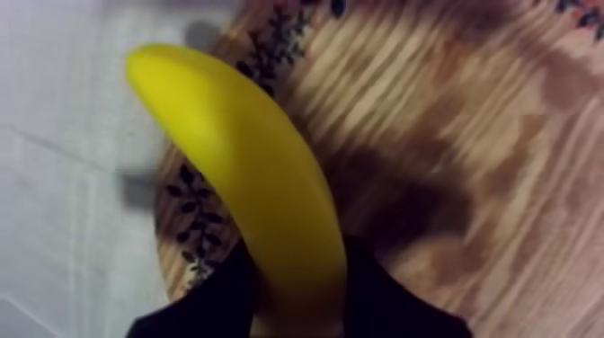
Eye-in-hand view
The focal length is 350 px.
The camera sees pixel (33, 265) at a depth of 18.7 cm.
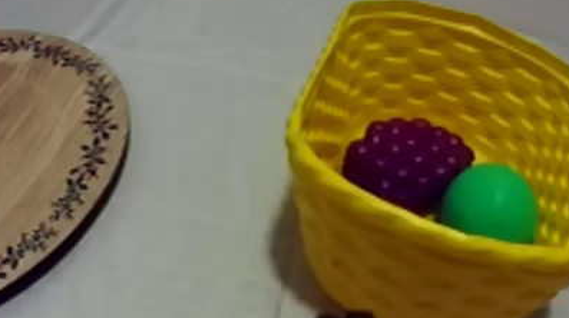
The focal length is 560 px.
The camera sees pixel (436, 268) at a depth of 23.9 cm.
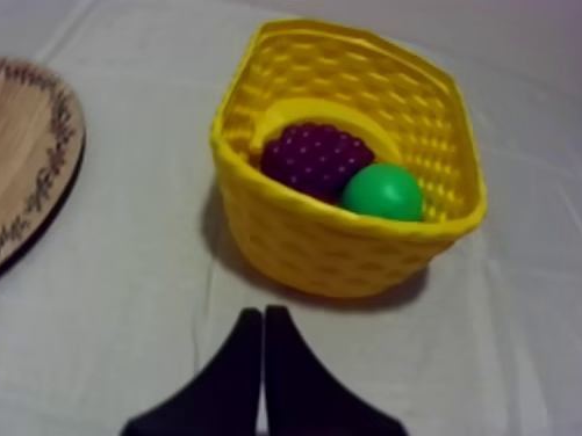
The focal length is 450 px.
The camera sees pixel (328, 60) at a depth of 39.2 cm.
